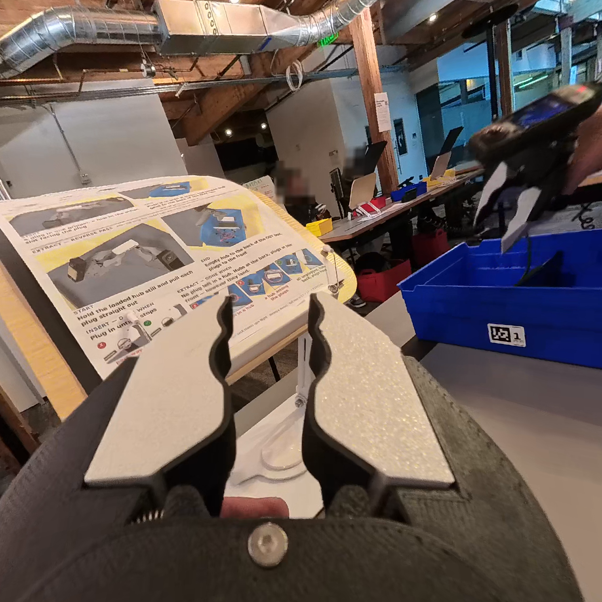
Question: I need to know if the spot at 558,488 is closer than 0.6 m to the camera. True or false?
Answer: True

Question: Tell me if the spot at 382,103 is farther away than the spot at 429,197. True or false?
Answer: True

Question: Camera-to-spot at 302,270 range in m?
Answer: ~0.4 m

Question: Of the spot at 10,21 and the spot at 402,486, which one is farther from the camera?
Answer: The spot at 10,21

Question: Distance from camera to the spot at 40,132: does it exceed 2 m? True or false?
Answer: True

Question: what is distance between the spot at 429,197 and the spot at 302,270
(in m)
Answer: ~3.0 m

Question: What's the spatial distance between the spot at 40,132 and the spot at 402,486 in m?
Answer: ~4.9 m

